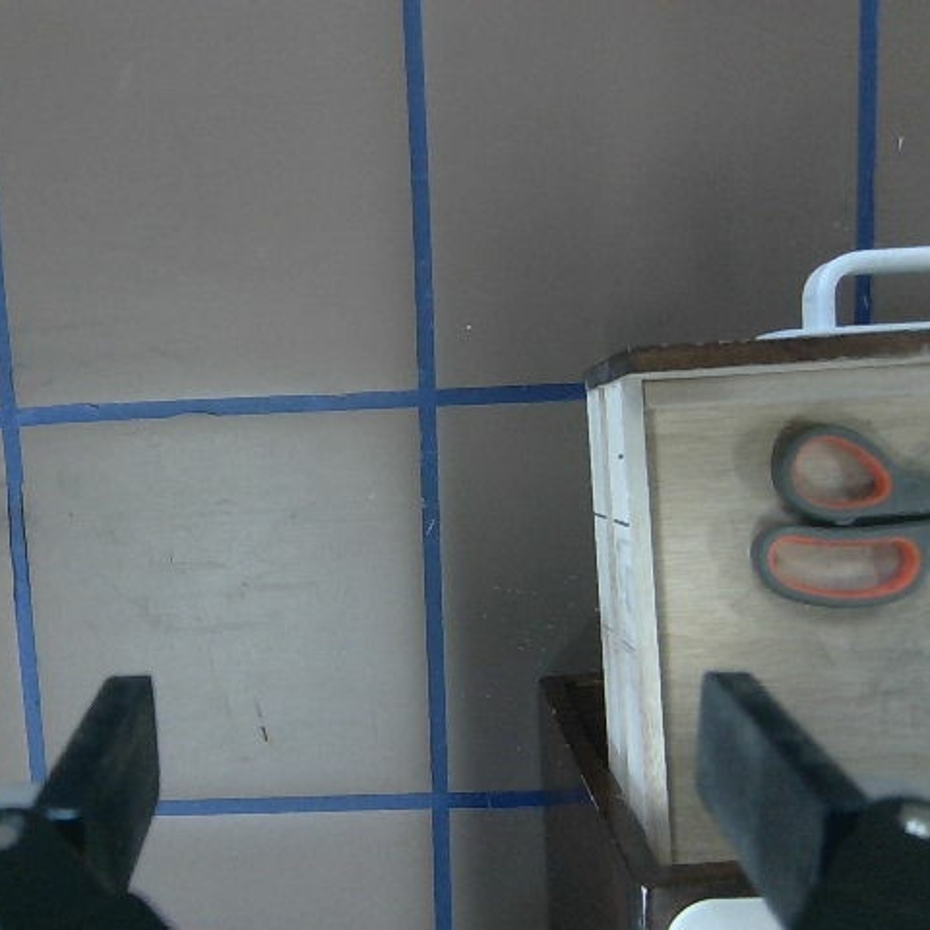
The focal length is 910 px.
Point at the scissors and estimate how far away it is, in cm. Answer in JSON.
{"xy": [896, 522], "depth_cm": 38.3}
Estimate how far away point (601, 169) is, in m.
0.49
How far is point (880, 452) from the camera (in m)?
0.38
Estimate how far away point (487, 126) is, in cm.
48.9
